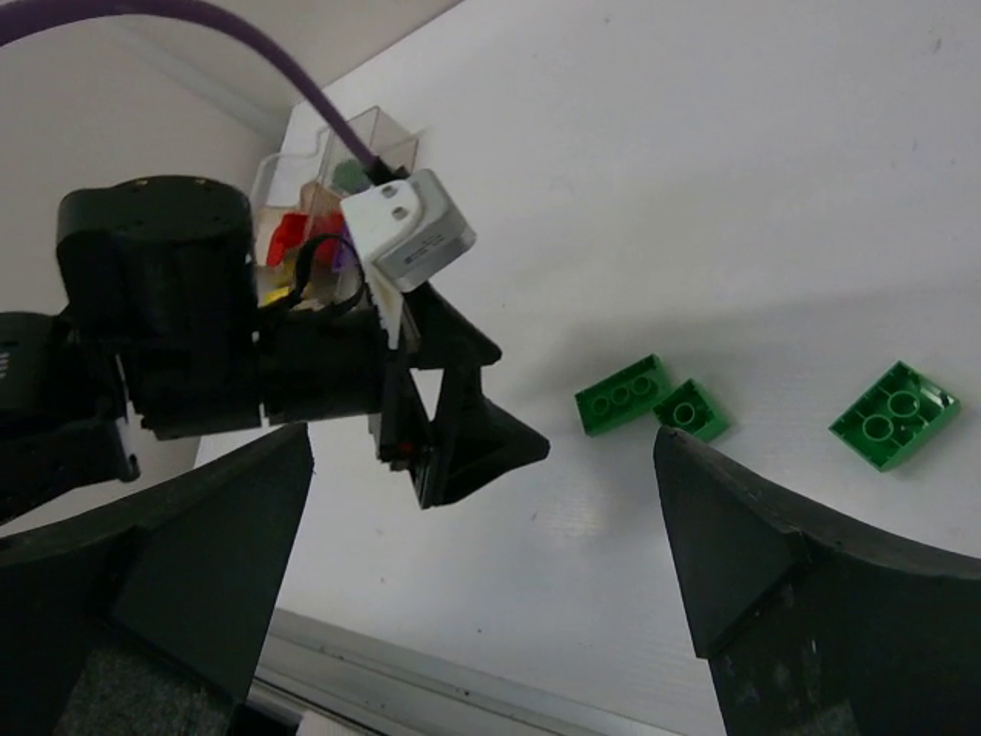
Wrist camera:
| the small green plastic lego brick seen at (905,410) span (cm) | 4.7 |
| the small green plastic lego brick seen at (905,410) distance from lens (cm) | 29.1 |
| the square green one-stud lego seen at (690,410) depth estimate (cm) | 35.9 |
